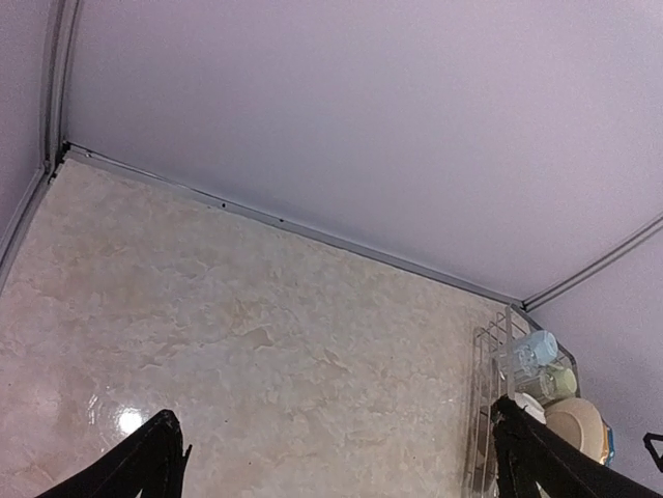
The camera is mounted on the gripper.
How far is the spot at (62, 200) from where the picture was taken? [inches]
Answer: 15.3
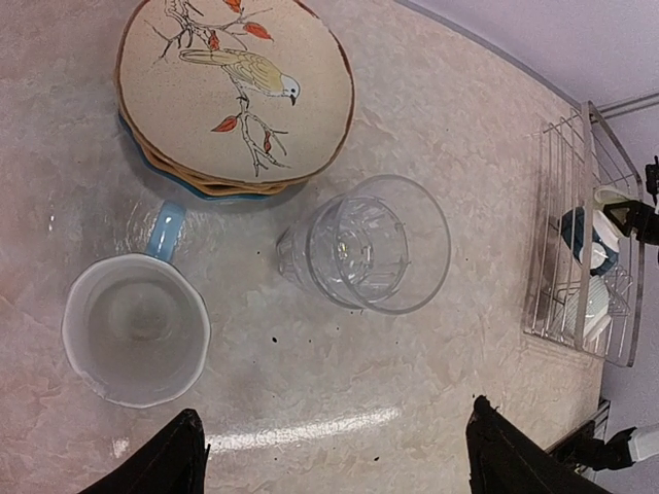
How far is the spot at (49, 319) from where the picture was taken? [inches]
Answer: 9.0
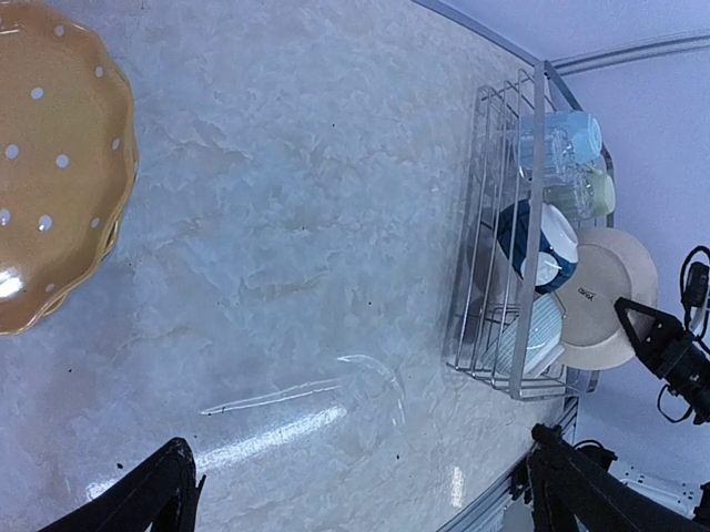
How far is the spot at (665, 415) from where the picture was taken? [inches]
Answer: 23.3
